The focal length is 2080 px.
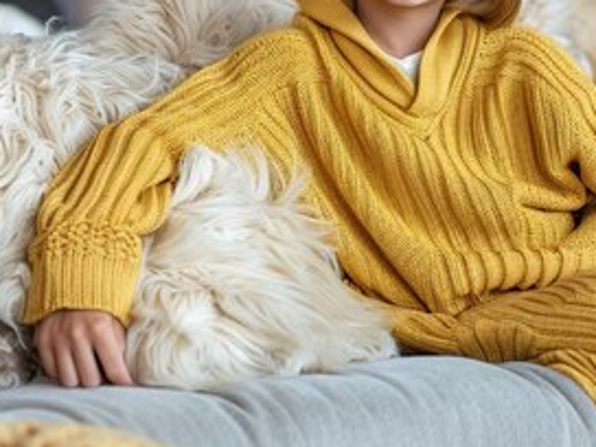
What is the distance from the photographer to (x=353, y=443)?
6.17 feet

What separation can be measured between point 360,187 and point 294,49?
170 mm

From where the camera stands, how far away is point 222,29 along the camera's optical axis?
243cm

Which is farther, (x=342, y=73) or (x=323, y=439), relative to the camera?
(x=342, y=73)

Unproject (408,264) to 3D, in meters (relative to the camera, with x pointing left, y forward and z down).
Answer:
(-0.12, 2.23, 0.04)

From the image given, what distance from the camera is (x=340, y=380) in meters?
2.00

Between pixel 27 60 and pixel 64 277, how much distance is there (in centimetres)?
31

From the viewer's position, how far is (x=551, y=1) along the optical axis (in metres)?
2.71

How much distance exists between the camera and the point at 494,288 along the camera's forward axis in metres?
2.24

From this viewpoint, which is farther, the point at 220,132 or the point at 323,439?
the point at 220,132

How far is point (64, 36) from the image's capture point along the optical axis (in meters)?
2.32

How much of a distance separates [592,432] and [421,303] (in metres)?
0.32

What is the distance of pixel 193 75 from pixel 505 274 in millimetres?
401

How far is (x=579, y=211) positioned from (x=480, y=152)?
0.14m

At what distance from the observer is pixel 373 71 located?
2266 millimetres

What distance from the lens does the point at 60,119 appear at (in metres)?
2.21

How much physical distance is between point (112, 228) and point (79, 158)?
12cm

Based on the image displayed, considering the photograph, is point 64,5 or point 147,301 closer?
point 147,301

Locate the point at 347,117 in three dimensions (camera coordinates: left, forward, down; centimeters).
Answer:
(-5, 227, -12)

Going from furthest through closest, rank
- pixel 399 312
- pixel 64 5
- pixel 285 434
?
1. pixel 64 5
2. pixel 399 312
3. pixel 285 434

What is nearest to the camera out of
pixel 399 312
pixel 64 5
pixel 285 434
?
pixel 285 434

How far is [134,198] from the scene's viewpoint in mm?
2116

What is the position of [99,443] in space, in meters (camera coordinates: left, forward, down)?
(0.15, 1.56, 0.16)
